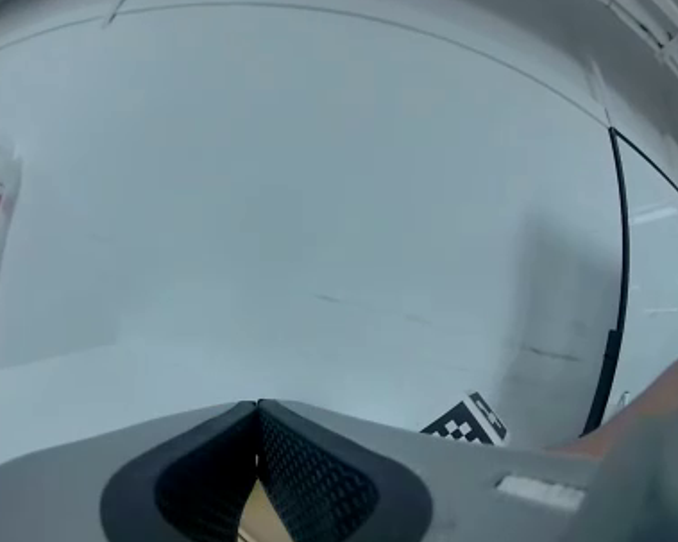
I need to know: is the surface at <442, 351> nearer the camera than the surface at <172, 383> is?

no

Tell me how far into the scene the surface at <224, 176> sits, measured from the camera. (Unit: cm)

73.7 centimetres

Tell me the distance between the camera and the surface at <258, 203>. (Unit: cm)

74.7 centimetres

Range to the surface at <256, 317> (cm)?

72.1 centimetres

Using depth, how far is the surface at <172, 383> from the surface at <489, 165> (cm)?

116.3 centimetres

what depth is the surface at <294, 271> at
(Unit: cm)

74.9 centimetres

